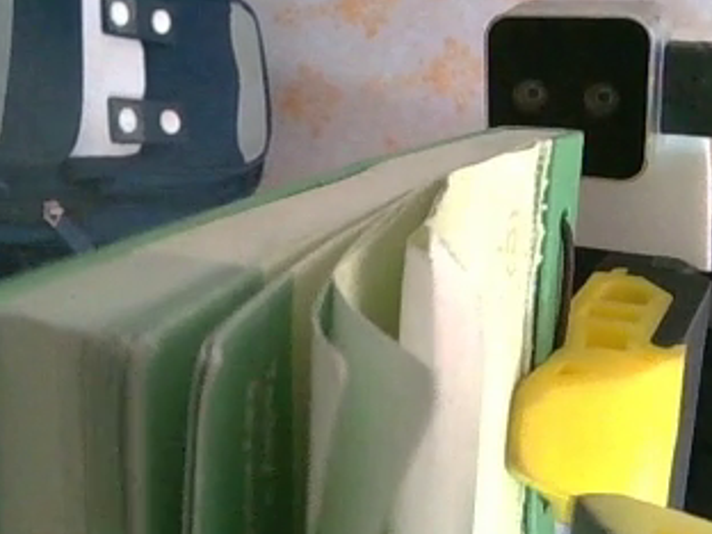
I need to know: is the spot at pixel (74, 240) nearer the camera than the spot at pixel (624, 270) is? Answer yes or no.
no
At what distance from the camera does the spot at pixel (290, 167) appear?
approximately 75.8 cm
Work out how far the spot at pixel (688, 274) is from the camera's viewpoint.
approximately 20.6 cm
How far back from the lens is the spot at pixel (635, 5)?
approximately 22.0 cm
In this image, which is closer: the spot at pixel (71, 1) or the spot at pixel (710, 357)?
the spot at pixel (710, 357)
